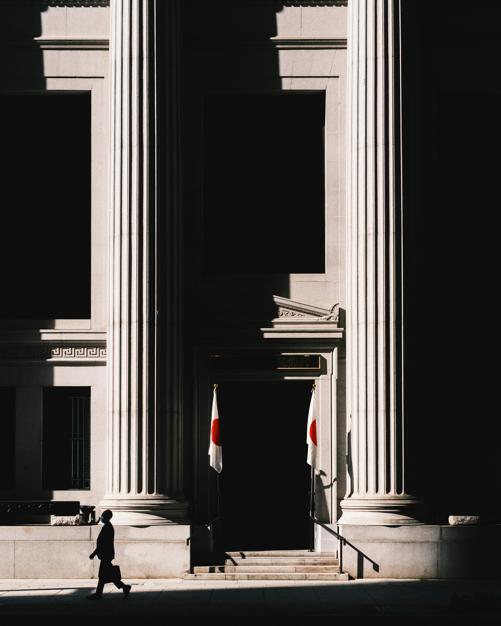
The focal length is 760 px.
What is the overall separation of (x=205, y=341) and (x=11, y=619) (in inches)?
350

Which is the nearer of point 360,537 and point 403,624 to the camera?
point 403,624

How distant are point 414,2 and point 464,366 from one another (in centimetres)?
984

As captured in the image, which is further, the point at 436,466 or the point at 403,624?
the point at 436,466

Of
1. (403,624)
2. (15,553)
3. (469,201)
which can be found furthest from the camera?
(469,201)

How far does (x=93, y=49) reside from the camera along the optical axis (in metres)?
21.7

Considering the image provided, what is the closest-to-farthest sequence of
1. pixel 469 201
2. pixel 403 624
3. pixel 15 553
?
pixel 403 624 < pixel 15 553 < pixel 469 201

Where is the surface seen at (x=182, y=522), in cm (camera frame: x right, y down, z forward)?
(-170, 523, 1903)

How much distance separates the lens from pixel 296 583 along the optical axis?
57.3ft

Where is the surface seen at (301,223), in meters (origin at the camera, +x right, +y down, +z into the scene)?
(1.45, -2.53, 21.66)

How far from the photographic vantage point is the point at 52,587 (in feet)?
56.3

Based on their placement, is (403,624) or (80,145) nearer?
(403,624)

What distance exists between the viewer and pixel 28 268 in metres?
21.6

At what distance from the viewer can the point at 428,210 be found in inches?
832

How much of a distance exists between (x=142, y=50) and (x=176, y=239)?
196 inches

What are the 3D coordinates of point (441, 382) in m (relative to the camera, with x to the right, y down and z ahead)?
(5.23, 1.91, 20.78)

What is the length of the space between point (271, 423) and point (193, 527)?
139 inches

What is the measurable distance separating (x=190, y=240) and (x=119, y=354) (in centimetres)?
393

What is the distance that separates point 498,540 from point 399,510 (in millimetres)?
2472

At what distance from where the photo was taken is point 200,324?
67.9 feet

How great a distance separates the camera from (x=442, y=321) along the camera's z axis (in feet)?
68.7

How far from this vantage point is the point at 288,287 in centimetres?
2112

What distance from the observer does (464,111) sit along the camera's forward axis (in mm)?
21656
